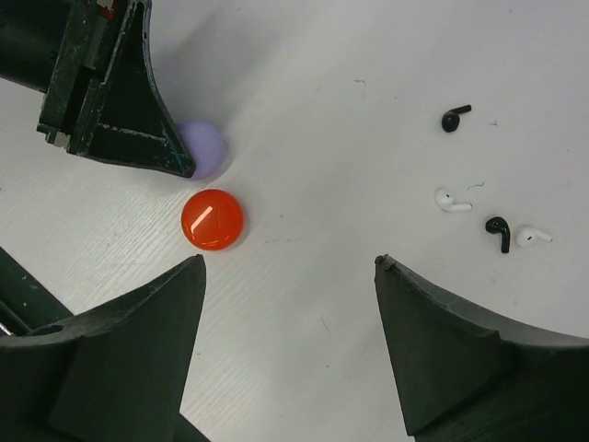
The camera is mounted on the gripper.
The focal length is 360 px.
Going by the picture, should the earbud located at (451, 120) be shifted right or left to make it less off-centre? left
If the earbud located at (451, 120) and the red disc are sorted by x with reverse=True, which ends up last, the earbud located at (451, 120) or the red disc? the red disc
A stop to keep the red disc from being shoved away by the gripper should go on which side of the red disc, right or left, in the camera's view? left
